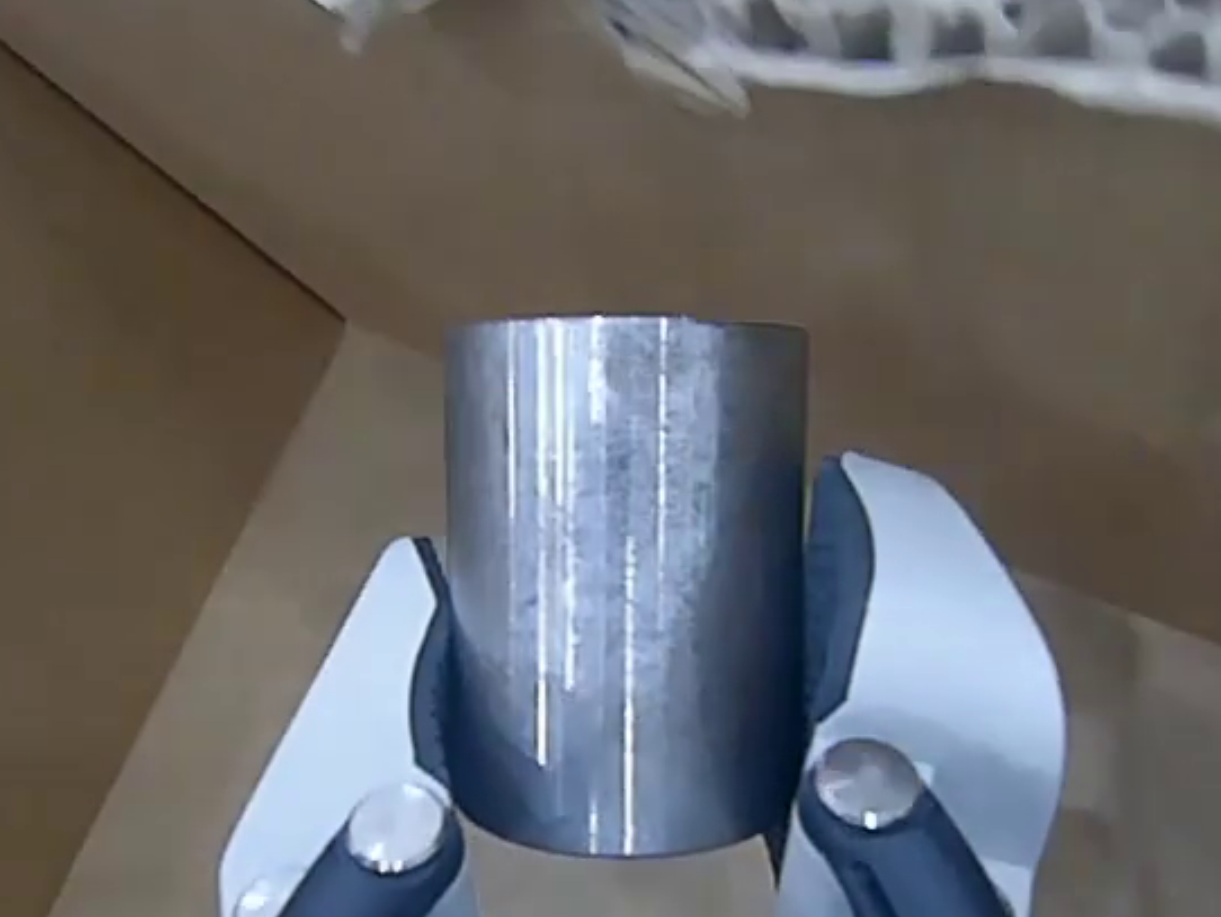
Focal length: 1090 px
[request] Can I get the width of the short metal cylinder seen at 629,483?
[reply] 3.6 cm.
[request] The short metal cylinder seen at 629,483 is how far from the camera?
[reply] 10.1 cm.
